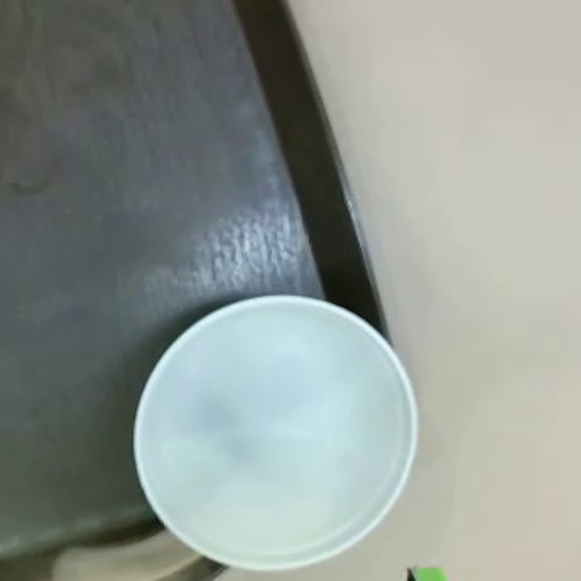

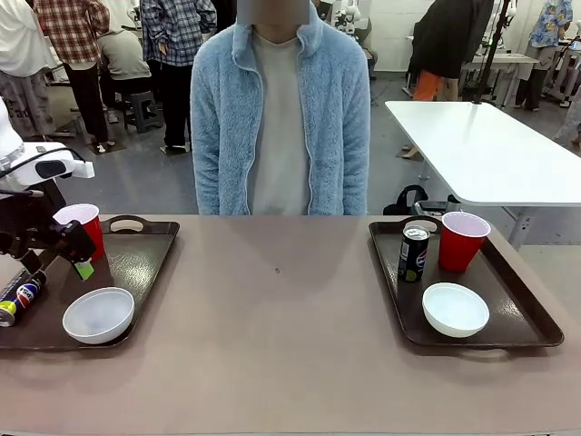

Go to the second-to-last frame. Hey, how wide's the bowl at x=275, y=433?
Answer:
125 mm
